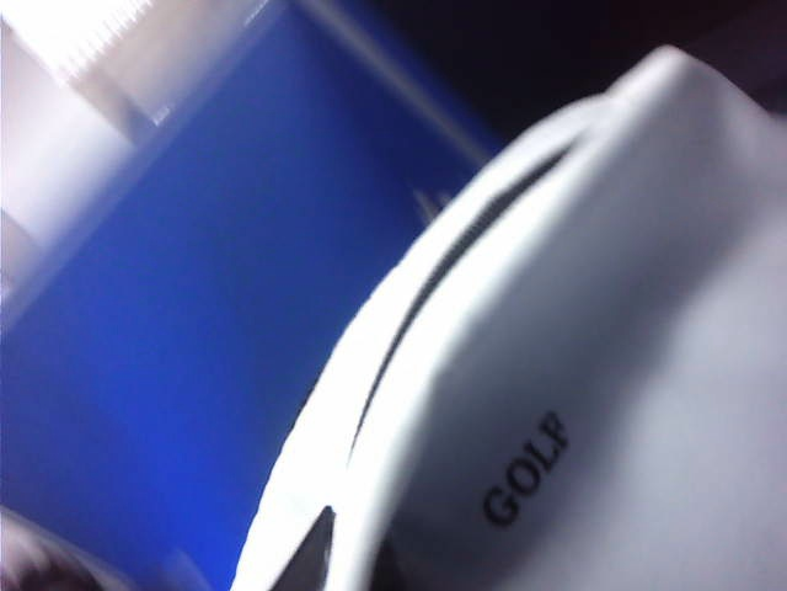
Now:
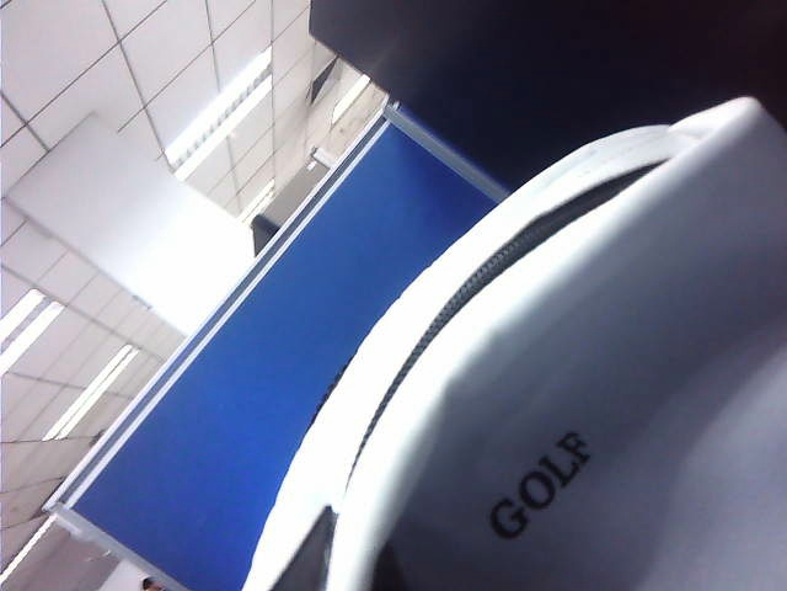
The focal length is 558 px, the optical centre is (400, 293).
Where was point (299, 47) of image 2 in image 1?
out of view
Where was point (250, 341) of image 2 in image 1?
[122, 258]
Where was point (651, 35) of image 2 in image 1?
out of view
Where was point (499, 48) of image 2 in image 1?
out of view
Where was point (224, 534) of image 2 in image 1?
[89, 474]
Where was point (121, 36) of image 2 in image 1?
out of view
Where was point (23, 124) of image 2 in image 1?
out of view
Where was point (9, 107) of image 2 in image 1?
out of view
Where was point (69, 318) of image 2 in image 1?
out of view
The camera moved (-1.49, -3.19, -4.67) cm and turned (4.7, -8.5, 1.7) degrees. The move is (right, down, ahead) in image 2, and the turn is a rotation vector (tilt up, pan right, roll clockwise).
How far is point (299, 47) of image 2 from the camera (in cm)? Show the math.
Same point in image 1: out of view, so can't triangulate
Depth by eye ≈ 288.8 cm
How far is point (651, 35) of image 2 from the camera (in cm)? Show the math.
Same point in image 1: out of view, so can't triangulate
Depth by eye ≈ 30.1 cm
